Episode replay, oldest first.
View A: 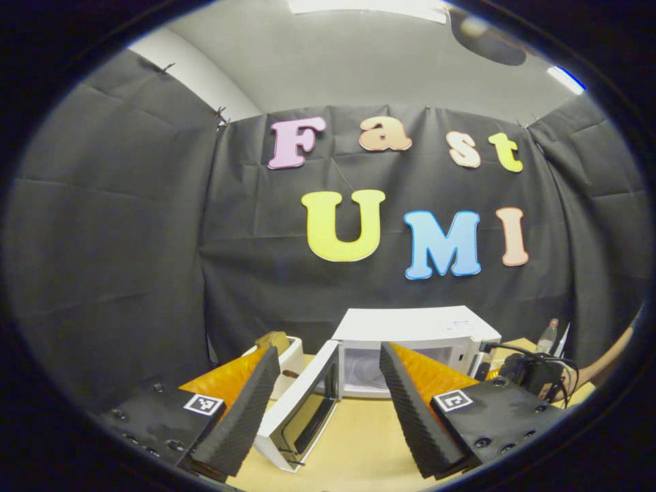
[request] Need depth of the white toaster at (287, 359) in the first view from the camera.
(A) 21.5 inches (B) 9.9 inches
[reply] A
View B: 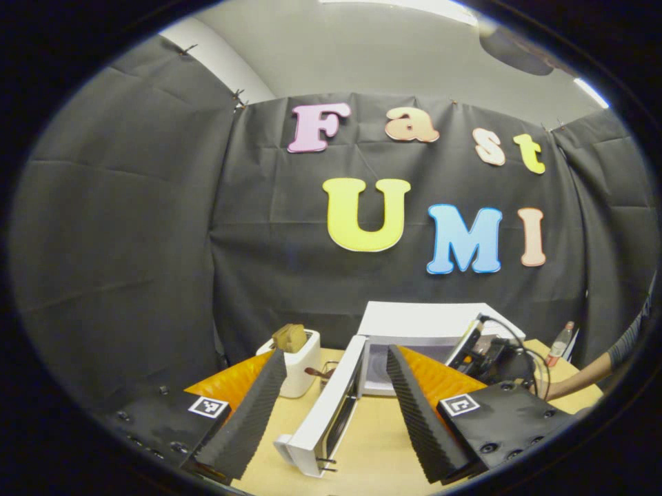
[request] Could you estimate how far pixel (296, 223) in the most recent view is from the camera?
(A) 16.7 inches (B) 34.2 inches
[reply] B
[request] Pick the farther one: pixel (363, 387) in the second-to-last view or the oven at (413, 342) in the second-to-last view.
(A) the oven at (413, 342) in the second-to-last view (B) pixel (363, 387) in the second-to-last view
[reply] B
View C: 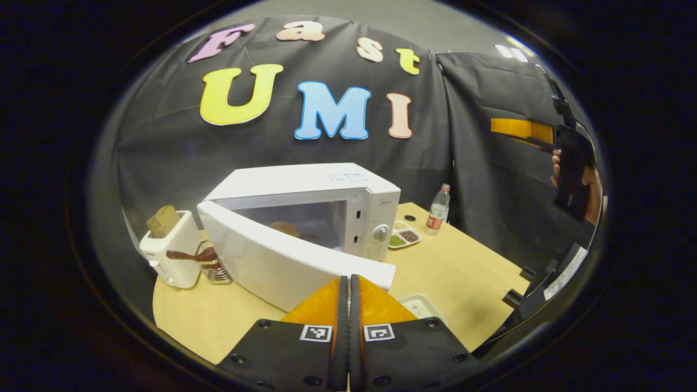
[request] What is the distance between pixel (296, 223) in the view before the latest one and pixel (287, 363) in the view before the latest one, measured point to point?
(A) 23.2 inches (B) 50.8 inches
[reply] A
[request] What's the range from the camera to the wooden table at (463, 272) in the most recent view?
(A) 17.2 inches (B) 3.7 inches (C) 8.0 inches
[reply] A
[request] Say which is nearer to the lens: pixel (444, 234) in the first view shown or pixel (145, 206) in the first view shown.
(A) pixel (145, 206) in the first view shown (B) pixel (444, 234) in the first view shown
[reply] A
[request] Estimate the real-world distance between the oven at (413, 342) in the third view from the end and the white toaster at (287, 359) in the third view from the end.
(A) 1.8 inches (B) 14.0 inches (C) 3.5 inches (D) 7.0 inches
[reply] B
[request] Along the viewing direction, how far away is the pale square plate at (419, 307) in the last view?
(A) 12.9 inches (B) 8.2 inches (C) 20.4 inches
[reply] A
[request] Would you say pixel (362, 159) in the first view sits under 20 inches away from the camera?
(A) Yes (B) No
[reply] B
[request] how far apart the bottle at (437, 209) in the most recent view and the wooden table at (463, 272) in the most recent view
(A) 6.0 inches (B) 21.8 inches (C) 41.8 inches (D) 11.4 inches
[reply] D
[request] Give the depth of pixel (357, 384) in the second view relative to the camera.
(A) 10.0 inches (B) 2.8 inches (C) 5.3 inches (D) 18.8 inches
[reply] D
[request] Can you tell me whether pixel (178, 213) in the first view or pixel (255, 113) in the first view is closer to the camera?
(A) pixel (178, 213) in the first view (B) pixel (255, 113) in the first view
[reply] A
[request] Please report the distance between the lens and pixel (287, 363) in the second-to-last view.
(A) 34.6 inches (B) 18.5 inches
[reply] B
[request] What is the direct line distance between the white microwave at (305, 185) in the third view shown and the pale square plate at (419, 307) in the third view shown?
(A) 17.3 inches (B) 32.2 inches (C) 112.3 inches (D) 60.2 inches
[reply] A
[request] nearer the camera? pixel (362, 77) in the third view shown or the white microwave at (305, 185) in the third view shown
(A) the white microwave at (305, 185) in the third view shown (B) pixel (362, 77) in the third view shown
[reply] A
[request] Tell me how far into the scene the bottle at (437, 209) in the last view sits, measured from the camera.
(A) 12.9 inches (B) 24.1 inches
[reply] B
